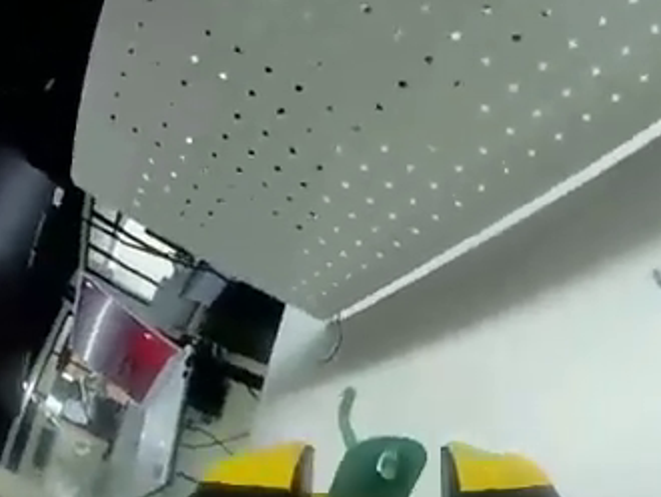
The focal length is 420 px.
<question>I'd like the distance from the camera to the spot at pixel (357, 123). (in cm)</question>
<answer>29.6 cm</answer>
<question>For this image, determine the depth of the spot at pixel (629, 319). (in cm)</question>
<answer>20.0 cm</answer>
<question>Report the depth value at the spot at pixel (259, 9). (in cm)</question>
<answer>23.8 cm</answer>
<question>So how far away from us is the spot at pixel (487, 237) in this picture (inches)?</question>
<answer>14.1 in</answer>
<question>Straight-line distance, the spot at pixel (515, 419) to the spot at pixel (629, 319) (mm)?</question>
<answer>97 mm</answer>
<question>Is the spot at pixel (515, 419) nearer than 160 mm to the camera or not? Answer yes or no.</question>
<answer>No</answer>
